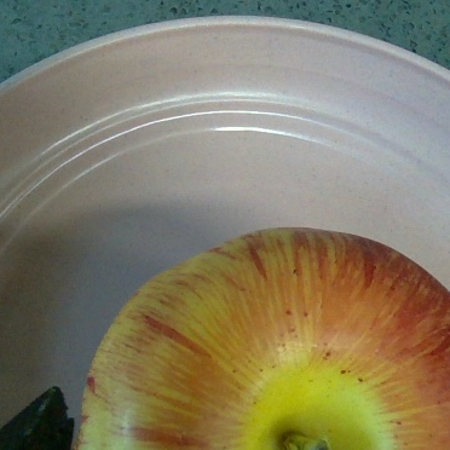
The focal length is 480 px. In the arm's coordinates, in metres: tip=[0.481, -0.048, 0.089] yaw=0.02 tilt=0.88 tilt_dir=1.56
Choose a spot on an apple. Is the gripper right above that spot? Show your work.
Apple: at (303, 409)
Spot straight below the gripper: (246, 394)
Offset right in the image ≈ 0.004 m
Offset up in the image ≈ -0.007 m
Image right, in the arm's axes = (cos(yaw), sin(yaw)) = (cos(0.02), sin(0.02)) = (1.000, 0.020)
Image up, in the arm's axes = (-sin(yaw), cos(yaw)) = (-0.020, 1.000)
Move = offset right × image right + offset up × image up = 0.004 × (1.000, 0.020) + (-0.007) × (-0.020, 1.000) = (0.004, -0.007) m
Goal = tip + move = (0.481, -0.048) + (0.004, -0.007) = (0.485, -0.055) m
Distance to move = √(0.004² + (-0.007)²) = 0.008 m
Lined up (within 0.02 m)? 0.008 < 0.02, so yes
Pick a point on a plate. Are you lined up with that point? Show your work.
Plate: at (160, 140)
Spot straight below the gripper: (246, 394)
Offset right in the image ≈ -0.021 m
Offset up in the image ≈ 0.075 m
Image right, in the arm's axes = (cos(yaw), sin(yaw)) = (cos(0.02), sin(0.02)) = (1.000, 0.020)
Image up, in the arm's axes = (-sin(yaw), cos(yaw)) = (-0.020, 1.000)
Move = offset right × image right + offset up × image up = -0.021 × (1.000, 0.020) + 0.075 × (-0.020, 1.000) = (-0.023, 0.075) m
Goal = tip + move = (0.481, -0.048) + (-0.023, 0.075) = (0.458, 0.027) m
Distance to move = √((-0.023)² + 0.075²) = 0.078 m
Lined up (within 0.02 m)? 0.078 ≥ 0.02, so no
